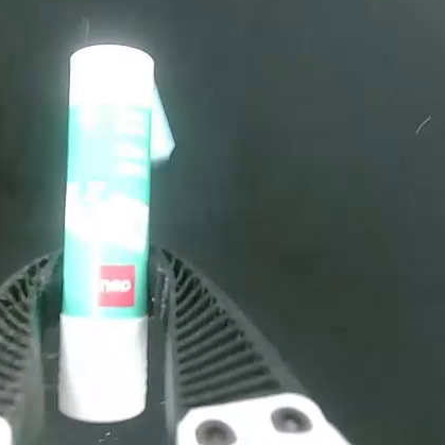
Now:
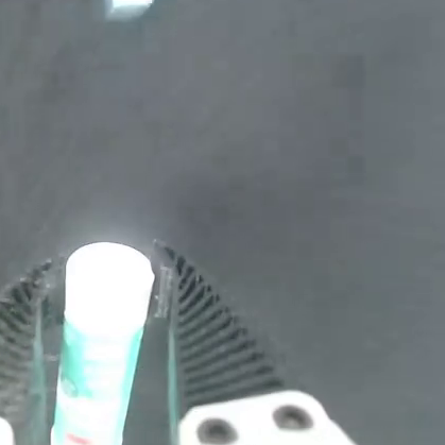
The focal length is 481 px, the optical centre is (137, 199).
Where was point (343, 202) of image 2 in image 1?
[334, 255]
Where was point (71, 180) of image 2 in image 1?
hidden
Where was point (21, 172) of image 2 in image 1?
hidden
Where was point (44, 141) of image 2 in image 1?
hidden
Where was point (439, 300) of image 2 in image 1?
[432, 325]
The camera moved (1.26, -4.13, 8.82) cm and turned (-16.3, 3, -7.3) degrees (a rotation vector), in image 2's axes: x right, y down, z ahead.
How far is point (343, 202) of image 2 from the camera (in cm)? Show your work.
Same point in image 1: (334, 255)
Lens distortion: small
With the camera's turn undone = (334, 255) rotated by (16.3, -3, 7.3) degrees = (305, 140)
Shift in y = 140 - 202 = -62 px
Pixels from centre = 140 - 199 = -59 px
Depth = (focal length * move down - pixels from centre * move ahead) / shift = (481 * (-4.13) - (-59) * 8.82) / (-62) = (-1986.53 - (-520.38)) / (-62) = -1466.15 / (-62) = 23.6 cm
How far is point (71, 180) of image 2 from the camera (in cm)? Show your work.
Same point in image 1: hidden, so can't triangulate
Depth by eye: about 20.3 cm
